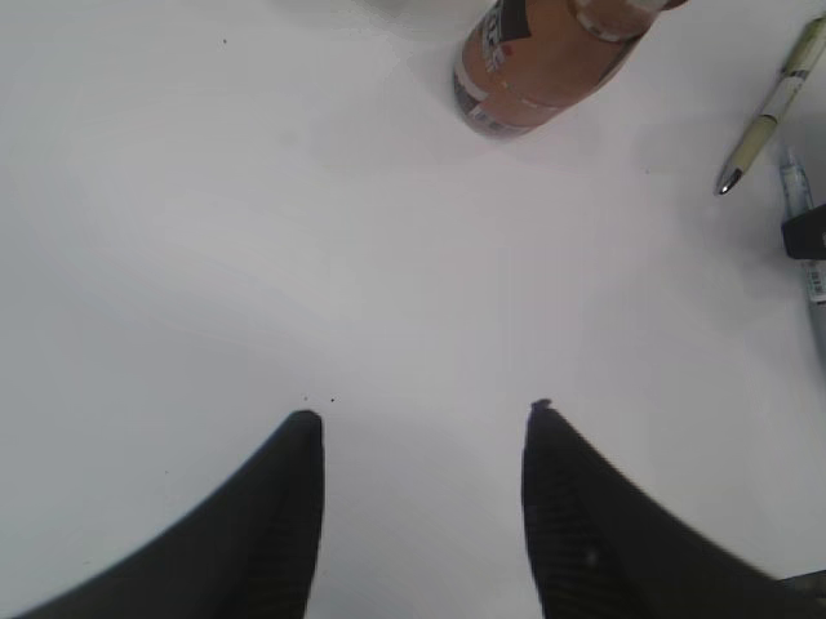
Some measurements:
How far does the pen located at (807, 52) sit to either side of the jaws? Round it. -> right: 0.23 m
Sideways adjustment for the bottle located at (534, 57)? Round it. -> right: 0.04 m
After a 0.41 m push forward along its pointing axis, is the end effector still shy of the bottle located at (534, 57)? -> no
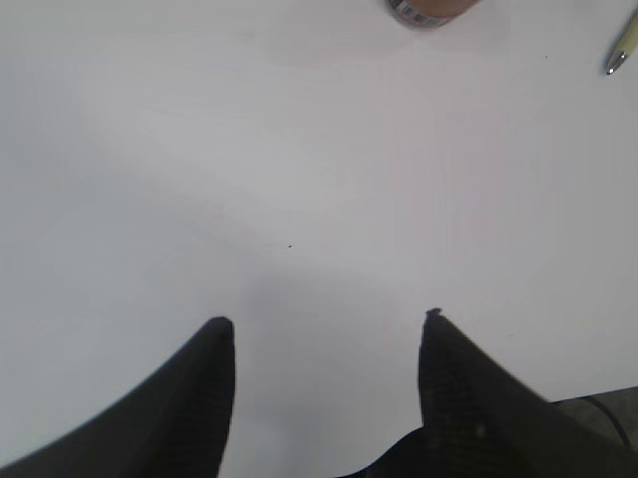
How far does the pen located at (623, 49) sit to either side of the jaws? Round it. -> right: 0.20 m
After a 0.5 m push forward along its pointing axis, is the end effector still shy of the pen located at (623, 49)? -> no
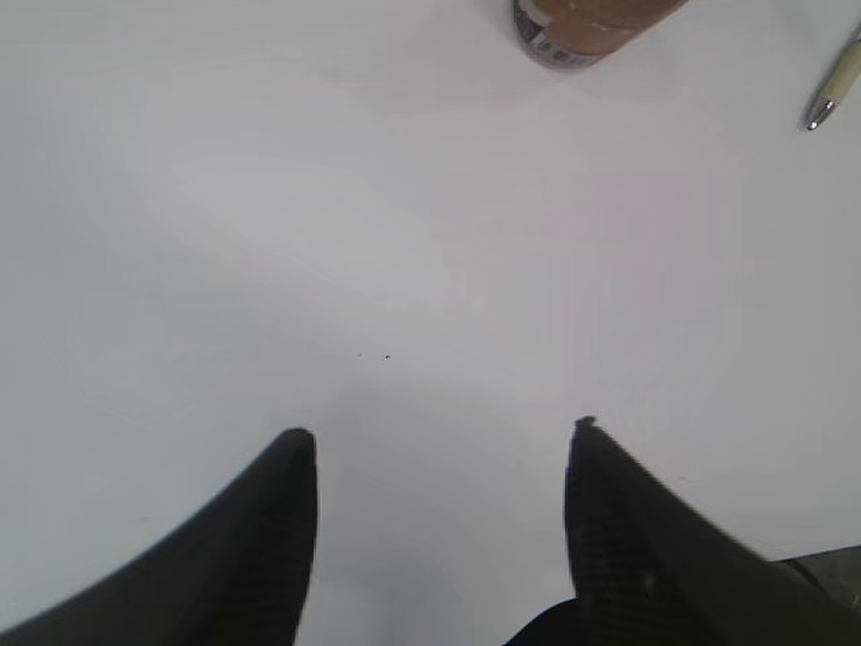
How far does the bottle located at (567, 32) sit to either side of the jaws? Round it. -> right: 0.05 m
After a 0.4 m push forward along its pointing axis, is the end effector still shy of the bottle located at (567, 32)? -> no
